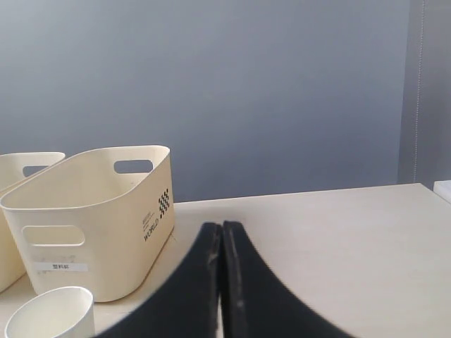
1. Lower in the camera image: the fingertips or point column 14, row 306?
point column 14, row 306
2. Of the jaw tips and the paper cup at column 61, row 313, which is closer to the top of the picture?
the jaw tips
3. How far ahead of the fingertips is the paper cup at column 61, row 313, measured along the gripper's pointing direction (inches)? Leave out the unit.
6.9
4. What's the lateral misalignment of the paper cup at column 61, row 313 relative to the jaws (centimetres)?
16.2 to the left
